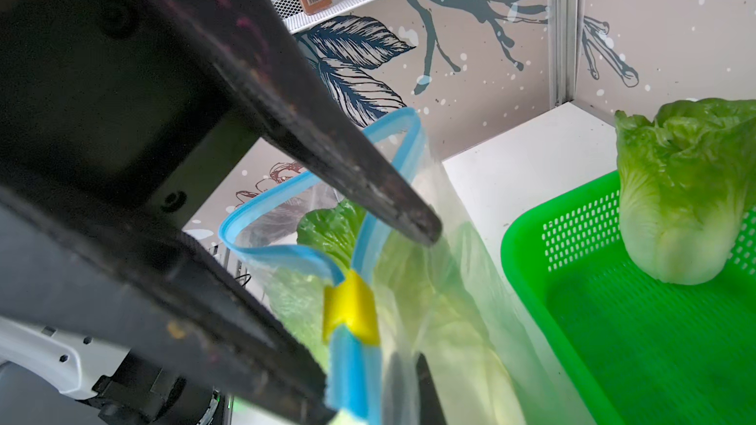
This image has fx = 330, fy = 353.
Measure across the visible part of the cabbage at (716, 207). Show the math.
Actual size ≈ 16.4 cm
Edges: (713, 98), (719, 271)
Size in the image = sqrt((719 - 713)^2 + (271 - 98)^2) = 173 px
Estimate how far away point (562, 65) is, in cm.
67.5
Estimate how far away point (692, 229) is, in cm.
31.4
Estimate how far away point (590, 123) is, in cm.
61.7
